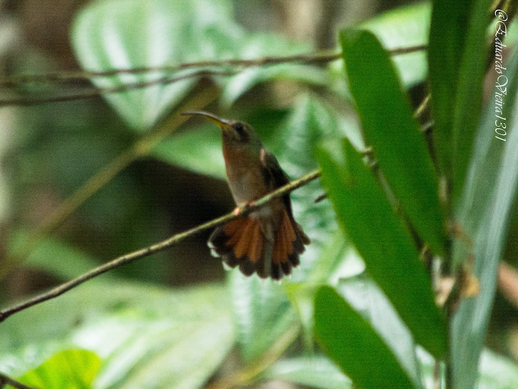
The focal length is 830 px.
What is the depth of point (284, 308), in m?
0.511
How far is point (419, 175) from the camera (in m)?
0.314
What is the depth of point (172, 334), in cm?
58.9
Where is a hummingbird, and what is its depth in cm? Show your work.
Position in the image: (264, 224)
Opposite edges: (233, 119), (273, 278)
Apparent span = sqrt((273 - 233)^2 + (278 - 119)^2) = 164 px
Real span: about 9.0 cm
Distance from the camera = focal length * real span / apparent span = 830 * 9.0 / 164 = 45.5 cm
